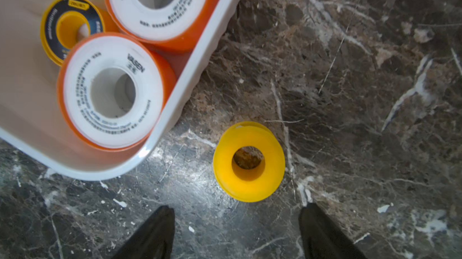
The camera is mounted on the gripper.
What's the camera's distance to the yellow spool @ [249, 185]?
=> 0.151 m.
What's the camera's distance to the orange-rimmed spool @ [115, 81]?
=> 0.129 m.
Check whether the yellow spool @ [249, 185] measures more than 0.03 m from side to side. Yes or no?
=> Yes.
